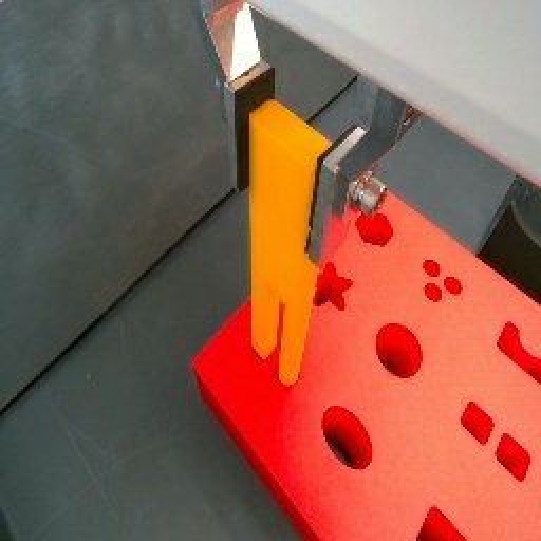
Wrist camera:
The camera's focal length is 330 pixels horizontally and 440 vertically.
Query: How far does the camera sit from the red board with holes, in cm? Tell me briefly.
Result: Maybe 23.3cm.
